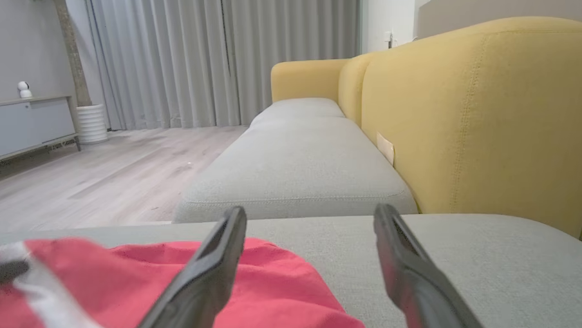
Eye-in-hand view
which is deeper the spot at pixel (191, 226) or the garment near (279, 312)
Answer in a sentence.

Of the spot at pixel (191, 226) and the garment near (279, 312), the one sitting further away is the spot at pixel (191, 226).

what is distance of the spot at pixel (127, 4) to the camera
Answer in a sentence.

The z-distance from the camera to the spot at pixel (127, 4) is 3.67 m.

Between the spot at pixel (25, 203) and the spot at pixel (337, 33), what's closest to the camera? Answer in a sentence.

Measured from the camera, the closer of the spot at pixel (25, 203) and the spot at pixel (337, 33) is the spot at pixel (25, 203).

